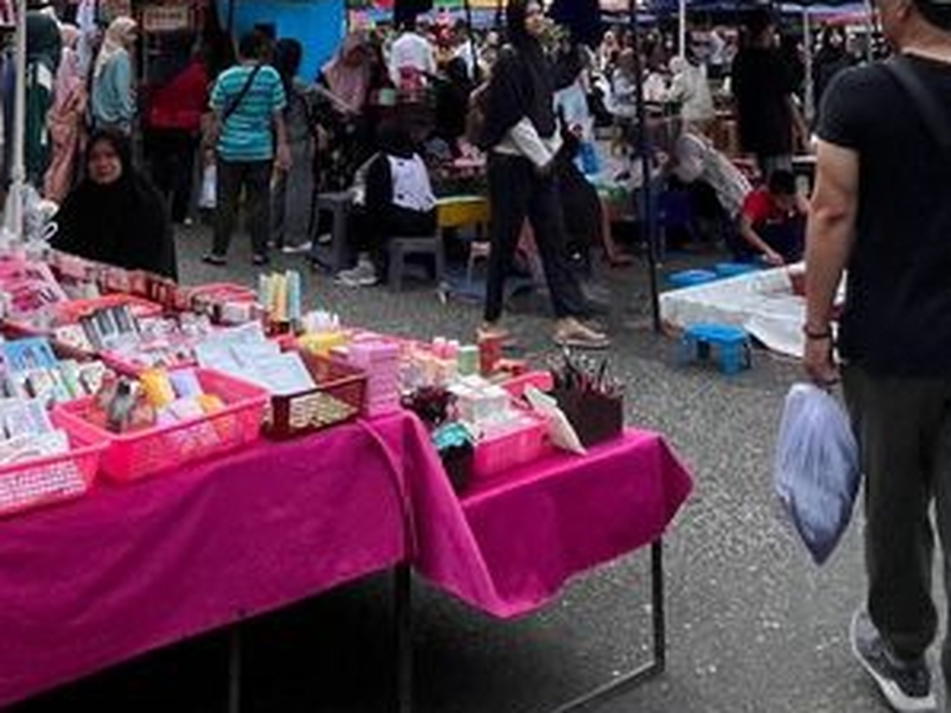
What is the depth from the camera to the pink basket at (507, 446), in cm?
289.1
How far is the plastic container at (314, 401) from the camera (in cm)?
256.4
